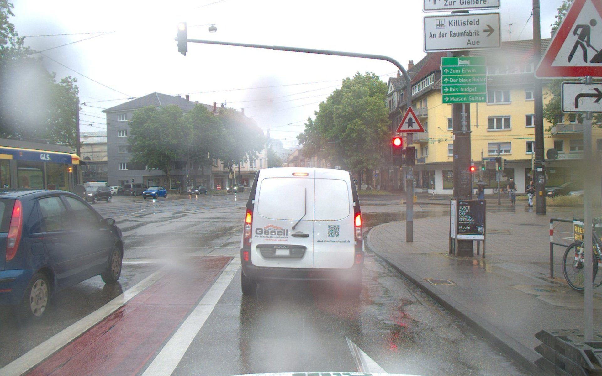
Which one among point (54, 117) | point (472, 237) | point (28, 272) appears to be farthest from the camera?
point (54, 117)

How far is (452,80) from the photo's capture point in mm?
11493

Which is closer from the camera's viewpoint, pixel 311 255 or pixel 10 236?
pixel 10 236

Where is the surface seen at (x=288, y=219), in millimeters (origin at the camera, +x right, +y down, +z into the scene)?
(-238, 444, 6849)

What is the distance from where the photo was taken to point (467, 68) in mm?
11494

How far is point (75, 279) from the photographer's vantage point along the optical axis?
6.43 m

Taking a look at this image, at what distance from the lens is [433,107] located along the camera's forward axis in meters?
11.8

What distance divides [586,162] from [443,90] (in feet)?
164

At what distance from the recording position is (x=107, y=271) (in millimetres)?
7881

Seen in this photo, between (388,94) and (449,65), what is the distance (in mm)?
1500

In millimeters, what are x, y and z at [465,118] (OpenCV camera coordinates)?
(3666, -1445, 11634)

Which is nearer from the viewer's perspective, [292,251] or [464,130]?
[292,251]

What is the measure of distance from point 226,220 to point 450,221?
6611 mm

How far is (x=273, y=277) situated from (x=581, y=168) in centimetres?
6099

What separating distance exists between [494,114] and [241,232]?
722 cm

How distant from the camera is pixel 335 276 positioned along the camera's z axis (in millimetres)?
6750

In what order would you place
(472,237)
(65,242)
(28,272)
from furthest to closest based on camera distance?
(472,237) > (65,242) > (28,272)

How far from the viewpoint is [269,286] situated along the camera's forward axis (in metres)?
6.72

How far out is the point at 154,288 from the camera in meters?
7.59

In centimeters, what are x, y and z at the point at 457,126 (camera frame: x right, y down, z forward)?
(352, -129, 1173)

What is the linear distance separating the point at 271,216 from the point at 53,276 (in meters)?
2.74

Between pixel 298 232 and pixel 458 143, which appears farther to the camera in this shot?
pixel 458 143

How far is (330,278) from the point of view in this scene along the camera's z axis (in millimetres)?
6746
